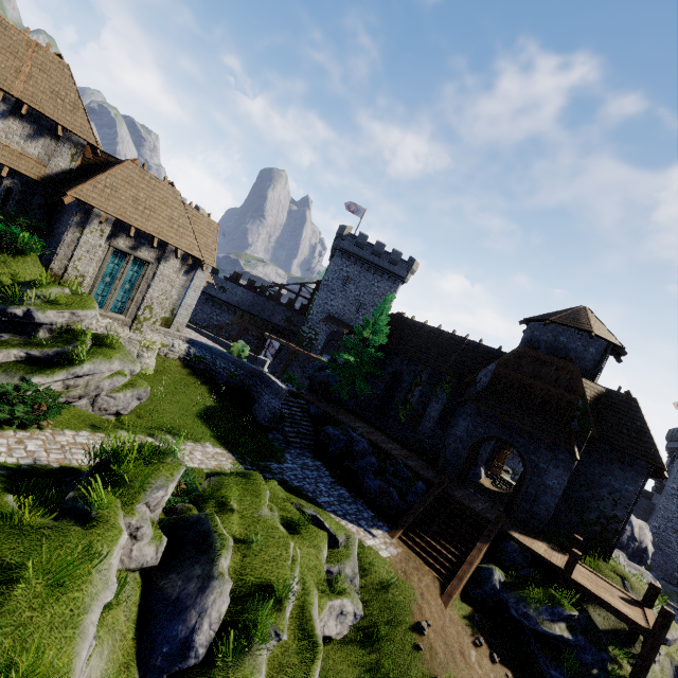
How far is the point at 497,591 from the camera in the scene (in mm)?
13586

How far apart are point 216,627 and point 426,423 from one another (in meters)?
19.8

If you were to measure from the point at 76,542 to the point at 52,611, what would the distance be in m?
1.12

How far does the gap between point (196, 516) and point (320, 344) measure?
3671 centimetres

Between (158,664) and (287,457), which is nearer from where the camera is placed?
(158,664)

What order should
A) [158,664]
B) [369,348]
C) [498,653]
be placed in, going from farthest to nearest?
[369,348], [498,653], [158,664]

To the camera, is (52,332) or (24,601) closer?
(24,601)

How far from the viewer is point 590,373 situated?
2120 centimetres

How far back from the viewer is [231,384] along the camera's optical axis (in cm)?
2366

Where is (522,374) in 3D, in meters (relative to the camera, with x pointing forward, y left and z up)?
(19.67, -10.67, -2.06)

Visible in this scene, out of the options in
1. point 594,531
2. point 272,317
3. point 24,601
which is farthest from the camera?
point 272,317

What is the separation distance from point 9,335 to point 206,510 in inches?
390

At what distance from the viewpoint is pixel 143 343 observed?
804 inches

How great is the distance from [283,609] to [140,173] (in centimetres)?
2146

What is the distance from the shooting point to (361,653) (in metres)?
10.4

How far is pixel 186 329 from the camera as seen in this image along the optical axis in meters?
29.9

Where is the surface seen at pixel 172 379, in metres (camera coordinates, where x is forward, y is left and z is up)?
(21.83, 10.74, -2.63)

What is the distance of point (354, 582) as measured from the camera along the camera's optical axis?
38.2 feet

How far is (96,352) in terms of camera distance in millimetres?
13492

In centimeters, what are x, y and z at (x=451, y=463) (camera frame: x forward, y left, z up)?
(2061, -686, -757)

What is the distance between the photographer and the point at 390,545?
1446 cm

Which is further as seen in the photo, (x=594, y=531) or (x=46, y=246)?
(x=594, y=531)

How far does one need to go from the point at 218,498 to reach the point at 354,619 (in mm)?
5745
